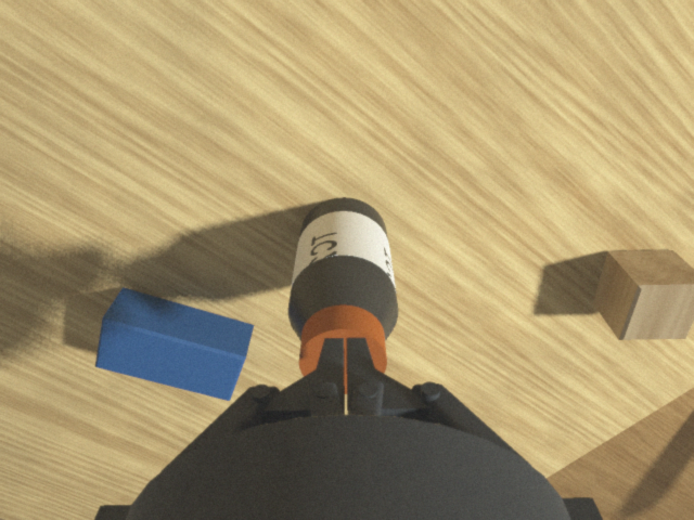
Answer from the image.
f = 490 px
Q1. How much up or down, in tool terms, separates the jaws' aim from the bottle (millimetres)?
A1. Up by 3 millimetres

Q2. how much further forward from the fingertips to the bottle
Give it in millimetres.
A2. 38 millimetres

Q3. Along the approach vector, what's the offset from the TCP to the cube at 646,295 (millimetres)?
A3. 72 millimetres

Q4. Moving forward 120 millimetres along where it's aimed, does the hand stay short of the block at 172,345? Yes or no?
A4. No

